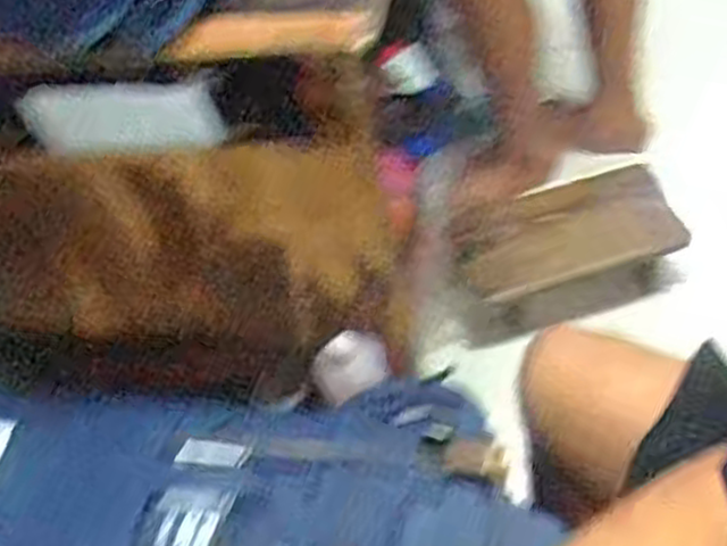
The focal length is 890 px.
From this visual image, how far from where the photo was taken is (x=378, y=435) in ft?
2.328

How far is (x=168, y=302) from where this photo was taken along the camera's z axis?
111.4 cm

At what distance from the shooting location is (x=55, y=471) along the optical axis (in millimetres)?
748

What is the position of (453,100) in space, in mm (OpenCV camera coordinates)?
(159, -303, 1558)

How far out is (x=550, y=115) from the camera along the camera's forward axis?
1543 mm

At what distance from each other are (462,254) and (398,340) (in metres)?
0.210

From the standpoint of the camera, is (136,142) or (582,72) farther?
(582,72)

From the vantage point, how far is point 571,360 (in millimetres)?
708

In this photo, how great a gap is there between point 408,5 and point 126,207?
2.146 ft

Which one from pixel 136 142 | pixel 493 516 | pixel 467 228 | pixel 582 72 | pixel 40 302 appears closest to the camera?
pixel 493 516

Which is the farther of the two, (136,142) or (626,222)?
(626,222)

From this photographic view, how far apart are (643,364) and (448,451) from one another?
0.169 metres

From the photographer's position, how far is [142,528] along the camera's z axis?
712 mm

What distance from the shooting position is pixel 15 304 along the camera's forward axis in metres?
1.091

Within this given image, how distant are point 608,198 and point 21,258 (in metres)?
0.882

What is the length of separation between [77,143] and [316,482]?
18.88 inches

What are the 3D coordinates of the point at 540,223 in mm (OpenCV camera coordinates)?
(279, -78, 1397)

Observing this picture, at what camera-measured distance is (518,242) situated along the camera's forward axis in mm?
1368

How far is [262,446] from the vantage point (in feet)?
2.397

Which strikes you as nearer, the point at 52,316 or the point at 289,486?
the point at 289,486

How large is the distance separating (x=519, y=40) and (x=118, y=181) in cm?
74.0

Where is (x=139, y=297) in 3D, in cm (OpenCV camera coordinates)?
(-28.0, 3.1, 110.9)

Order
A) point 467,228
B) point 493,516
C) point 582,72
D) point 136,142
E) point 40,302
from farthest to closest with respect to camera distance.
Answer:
1. point 582,72
2. point 467,228
3. point 40,302
4. point 136,142
5. point 493,516
